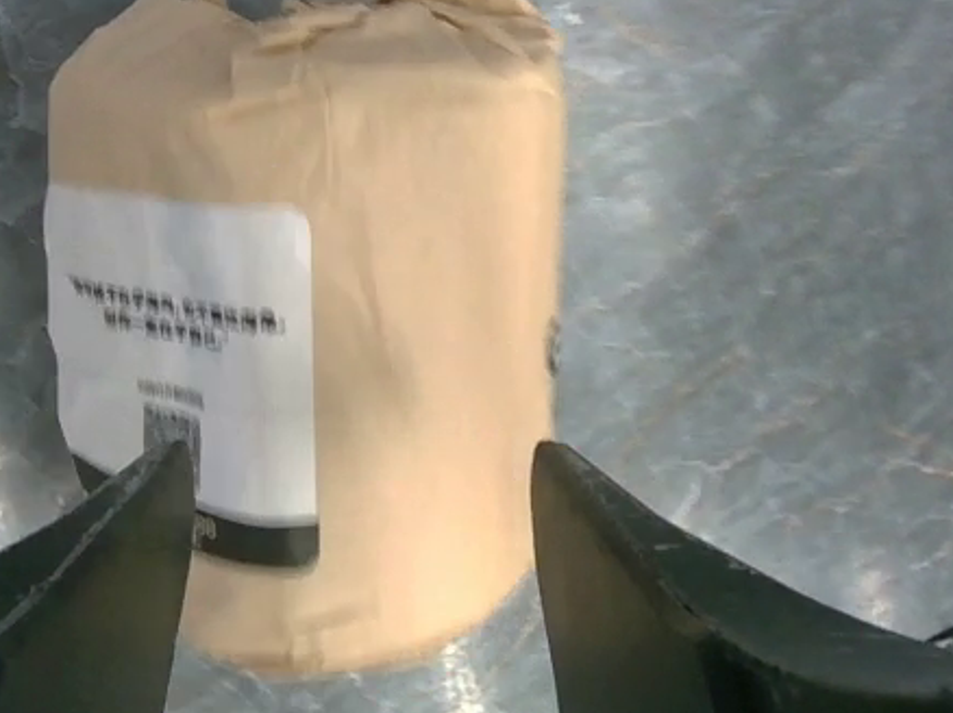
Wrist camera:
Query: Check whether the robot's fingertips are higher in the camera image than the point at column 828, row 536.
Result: Yes.
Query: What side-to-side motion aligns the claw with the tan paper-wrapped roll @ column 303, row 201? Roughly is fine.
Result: I'd say 1 cm left.
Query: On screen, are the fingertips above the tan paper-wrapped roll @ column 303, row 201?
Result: No.
